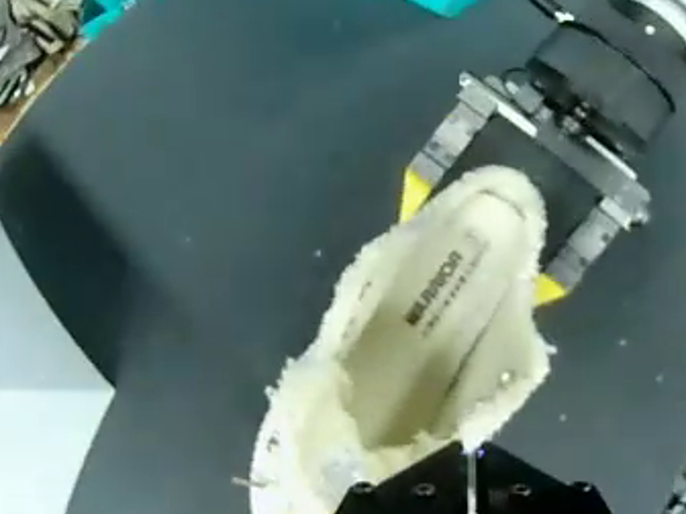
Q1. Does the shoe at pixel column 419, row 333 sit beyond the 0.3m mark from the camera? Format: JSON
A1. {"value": false}

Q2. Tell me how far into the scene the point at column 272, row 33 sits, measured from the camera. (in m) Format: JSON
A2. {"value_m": 0.341}

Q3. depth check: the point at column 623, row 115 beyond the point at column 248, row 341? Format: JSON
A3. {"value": false}

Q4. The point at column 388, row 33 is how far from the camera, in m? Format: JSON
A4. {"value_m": 0.337}

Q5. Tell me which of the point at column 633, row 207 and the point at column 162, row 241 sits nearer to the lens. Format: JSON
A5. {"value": "point at column 633, row 207"}

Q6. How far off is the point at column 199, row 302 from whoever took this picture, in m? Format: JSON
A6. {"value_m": 0.279}

